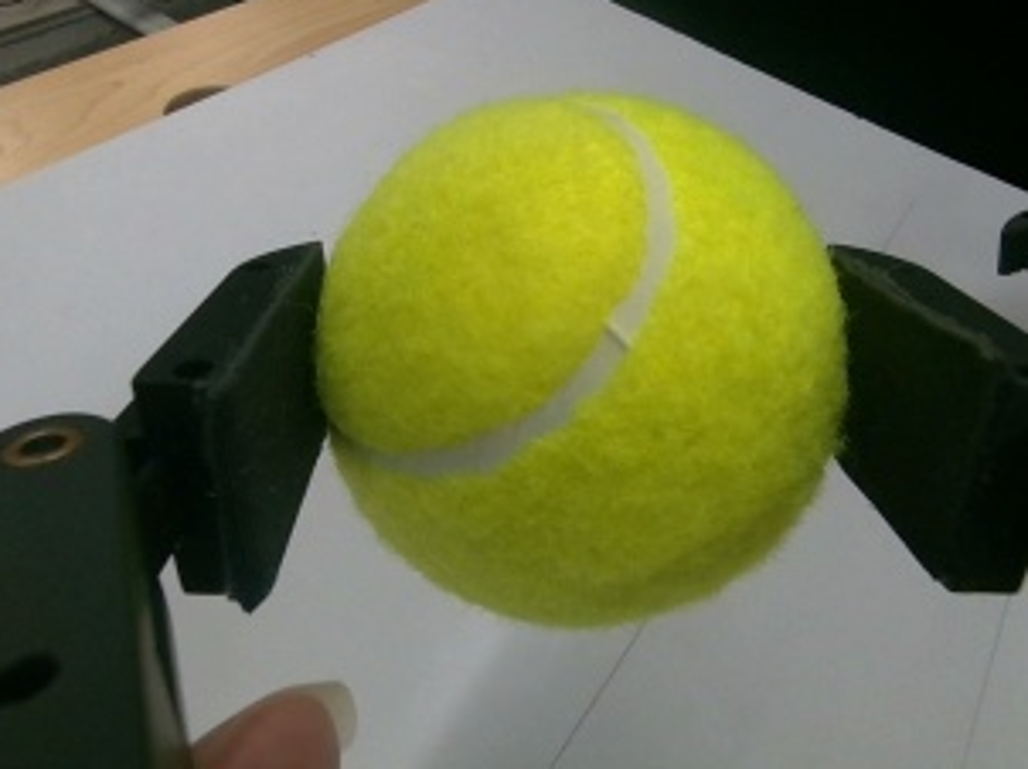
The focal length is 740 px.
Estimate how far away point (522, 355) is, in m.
0.080
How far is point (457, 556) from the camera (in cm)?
8.9
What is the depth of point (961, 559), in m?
0.083
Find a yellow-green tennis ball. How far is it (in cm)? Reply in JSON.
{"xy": [576, 352], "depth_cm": 7.9}
